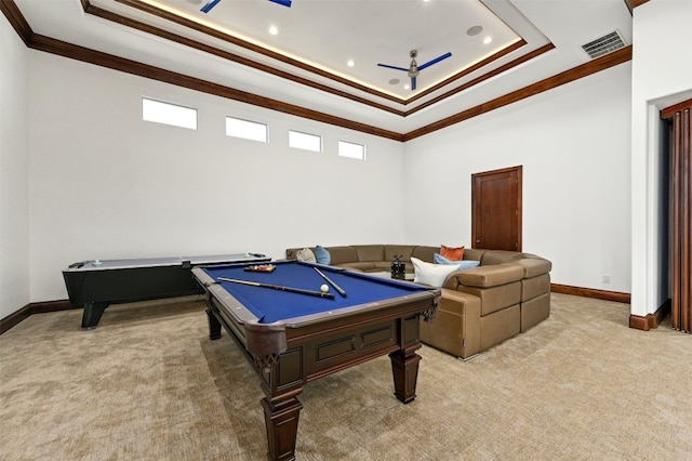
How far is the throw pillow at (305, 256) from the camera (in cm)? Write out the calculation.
Edges: (295, 256), (315, 256)
Real size ≈ 36.6 cm
Size in pixels = 315 − 295 = 20 px
Focal length ≈ 290 px
Distance = focal length × real size / size in pixels = 290 × 36.6 / 20 = 530.7 cm
